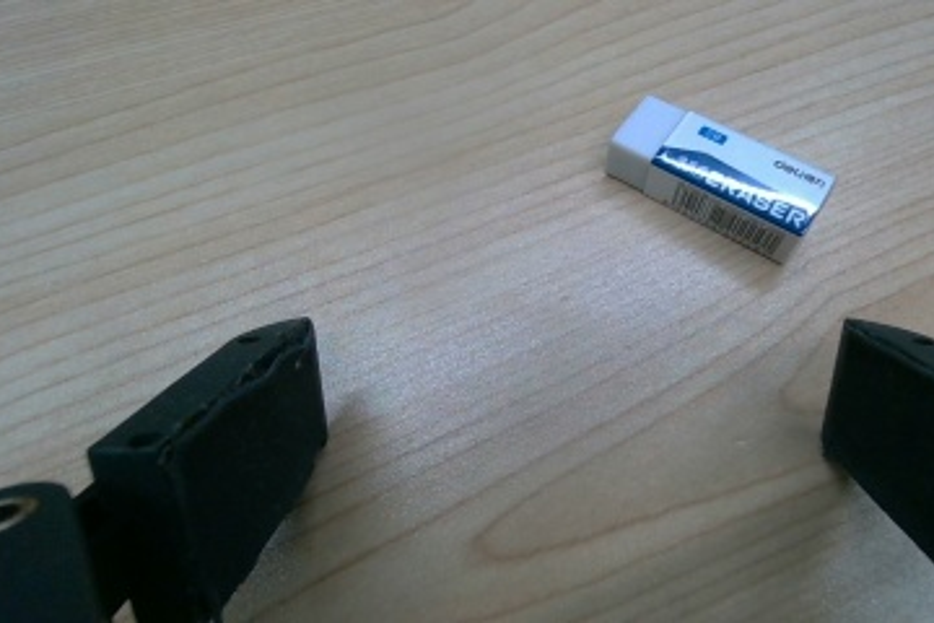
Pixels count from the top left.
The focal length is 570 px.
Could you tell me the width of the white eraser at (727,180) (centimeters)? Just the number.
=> 2.0
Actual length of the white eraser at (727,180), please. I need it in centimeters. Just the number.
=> 4.2
